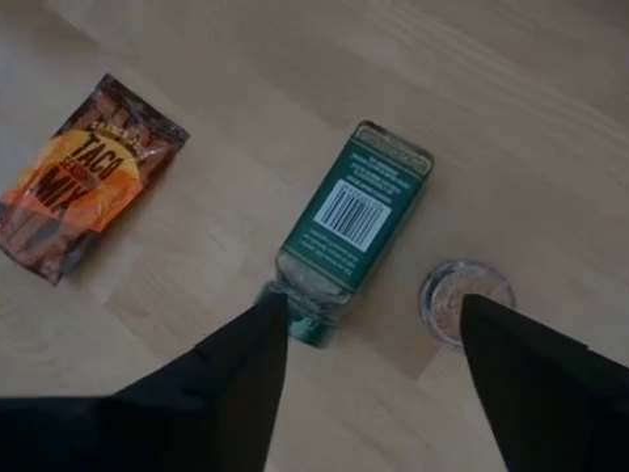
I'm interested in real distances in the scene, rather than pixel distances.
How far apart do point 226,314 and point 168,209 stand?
7.6cm

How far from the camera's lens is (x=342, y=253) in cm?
19.5

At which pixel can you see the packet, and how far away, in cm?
(79, 173), 27.3 cm

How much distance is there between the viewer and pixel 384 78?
0.807 feet

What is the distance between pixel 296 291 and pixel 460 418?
0.11m

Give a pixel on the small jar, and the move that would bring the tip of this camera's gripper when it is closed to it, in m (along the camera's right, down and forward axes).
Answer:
[447,291], offset (0.055, 0.010, 0.115)

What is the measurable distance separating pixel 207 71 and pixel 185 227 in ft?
0.33

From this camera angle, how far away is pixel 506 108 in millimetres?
227

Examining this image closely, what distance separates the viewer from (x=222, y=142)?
0.873ft

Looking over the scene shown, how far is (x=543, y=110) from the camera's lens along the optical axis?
0.730ft

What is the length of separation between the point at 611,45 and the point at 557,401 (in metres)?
0.23

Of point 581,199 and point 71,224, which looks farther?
point 71,224

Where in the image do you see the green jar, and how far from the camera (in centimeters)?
(351,230), 19.5 centimeters

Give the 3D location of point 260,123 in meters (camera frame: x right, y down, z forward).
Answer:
(-0.033, -0.068, 0.261)

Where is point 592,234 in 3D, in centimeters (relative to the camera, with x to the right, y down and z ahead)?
(14.2, -0.1, 21.0)

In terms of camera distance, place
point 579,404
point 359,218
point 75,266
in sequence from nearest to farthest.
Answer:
point 579,404
point 359,218
point 75,266

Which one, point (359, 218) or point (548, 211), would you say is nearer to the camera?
point (359, 218)

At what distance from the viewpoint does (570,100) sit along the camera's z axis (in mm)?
220

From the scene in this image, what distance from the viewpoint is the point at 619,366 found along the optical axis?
6.5 centimetres

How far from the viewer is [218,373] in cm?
6.6
